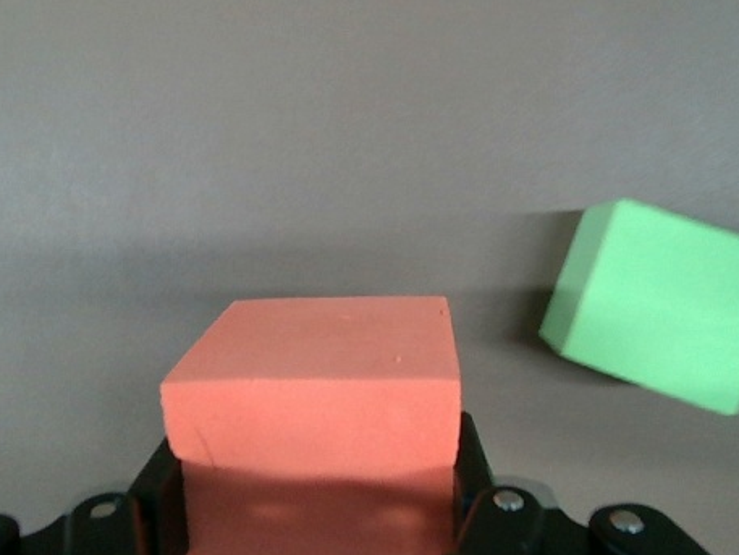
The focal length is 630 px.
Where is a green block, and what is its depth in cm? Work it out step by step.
Position in the image: (665, 303)
Endpoints: (637, 384), (693, 220)
Size in the image = sqrt((693 - 637)^2 + (384 - 220)^2) = 173 px
Physical size ≈ 6.0 cm
Depth = focal length * physical size / size in the image = 630 * 6.0 / 173 = 21.8 cm
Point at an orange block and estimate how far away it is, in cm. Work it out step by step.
Position in the image: (314, 408)
Endpoints: (172, 446), (456, 446)
Size in the image = 456 - 172 = 284 px
Physical size ≈ 5.9 cm
Depth = focal length * physical size / size in the image = 630 * 5.9 / 284 = 13.1 cm
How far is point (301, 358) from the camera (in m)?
0.134
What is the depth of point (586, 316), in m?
0.218
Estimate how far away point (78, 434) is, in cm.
30.9
